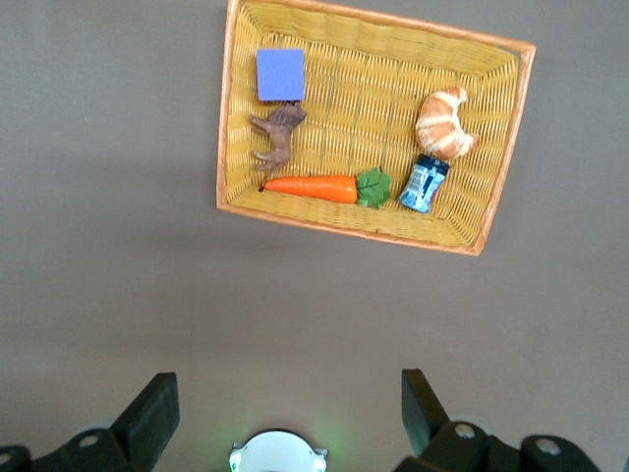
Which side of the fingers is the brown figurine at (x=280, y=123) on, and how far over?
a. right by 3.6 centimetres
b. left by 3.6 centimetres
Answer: b
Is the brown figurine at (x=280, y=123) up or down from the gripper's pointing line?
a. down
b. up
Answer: b
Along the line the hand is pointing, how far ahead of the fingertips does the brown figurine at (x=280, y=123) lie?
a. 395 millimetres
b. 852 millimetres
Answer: a
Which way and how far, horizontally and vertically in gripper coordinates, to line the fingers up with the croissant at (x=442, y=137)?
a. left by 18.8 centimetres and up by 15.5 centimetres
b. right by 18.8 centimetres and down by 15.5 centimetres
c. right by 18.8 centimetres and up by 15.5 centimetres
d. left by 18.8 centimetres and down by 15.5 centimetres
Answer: c
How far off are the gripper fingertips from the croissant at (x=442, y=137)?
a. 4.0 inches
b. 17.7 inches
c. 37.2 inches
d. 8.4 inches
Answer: b
